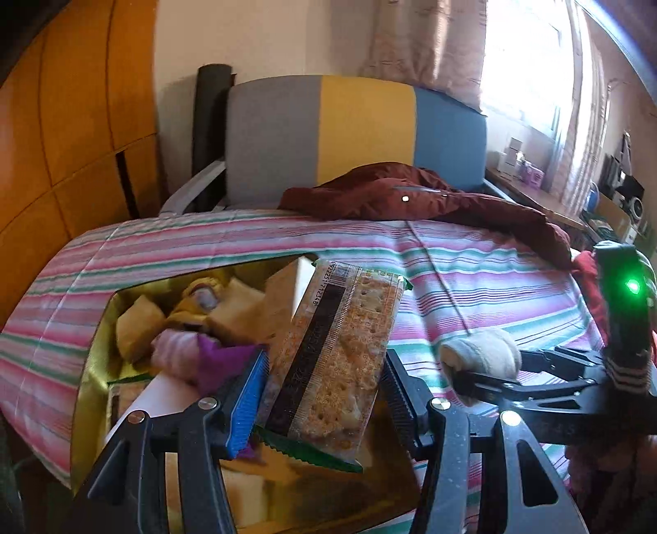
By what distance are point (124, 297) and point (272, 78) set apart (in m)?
0.98

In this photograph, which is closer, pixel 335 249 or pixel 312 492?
pixel 312 492

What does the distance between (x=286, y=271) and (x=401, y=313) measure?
15.5 centimetres

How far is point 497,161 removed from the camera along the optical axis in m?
1.08

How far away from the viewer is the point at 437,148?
0.84 meters

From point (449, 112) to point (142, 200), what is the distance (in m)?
1.44

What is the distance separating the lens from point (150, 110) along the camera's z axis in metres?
0.82

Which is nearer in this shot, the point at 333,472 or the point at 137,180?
the point at 333,472

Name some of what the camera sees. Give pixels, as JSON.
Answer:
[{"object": "gold box", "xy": [88, 369]}]

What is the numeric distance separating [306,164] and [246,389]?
37.42 inches

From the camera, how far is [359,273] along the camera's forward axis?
0.13 m

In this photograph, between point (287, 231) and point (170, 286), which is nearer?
point (170, 286)

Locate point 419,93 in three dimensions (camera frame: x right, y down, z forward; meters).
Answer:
(0.388, -0.780, 0.738)

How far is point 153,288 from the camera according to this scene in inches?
10.27

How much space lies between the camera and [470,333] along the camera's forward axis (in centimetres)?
27.2

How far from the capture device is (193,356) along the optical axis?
19.2 cm

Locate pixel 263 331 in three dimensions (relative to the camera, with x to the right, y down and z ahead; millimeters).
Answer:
(-50, 37, 207)

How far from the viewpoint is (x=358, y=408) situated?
0.317ft
